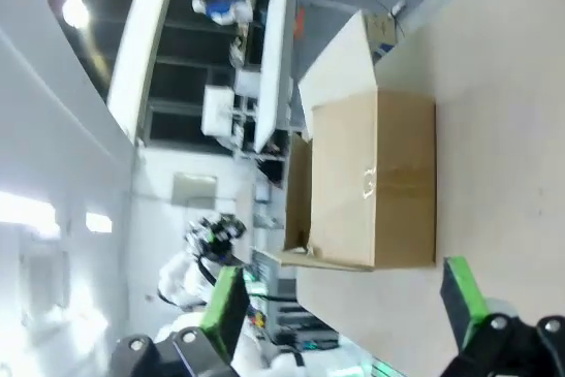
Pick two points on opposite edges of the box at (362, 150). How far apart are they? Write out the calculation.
Real span ≈ 30.4 cm
Opposite edges: (355, 268), (369, 55)
Apparent span = √((369 − 355)² + (268 − 55)²) = 213 px
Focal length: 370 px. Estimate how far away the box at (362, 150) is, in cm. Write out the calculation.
Distance = focal length × real span / apparent span = 370 × 30.4 / 213 = 52.8 cm
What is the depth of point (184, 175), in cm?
607.7
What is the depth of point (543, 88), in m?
0.352
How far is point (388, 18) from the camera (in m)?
2.454
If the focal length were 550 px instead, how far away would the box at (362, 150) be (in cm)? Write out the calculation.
Distance = focal length × real span / apparent span = 550 × 30.4 / 213 = 78.5 cm
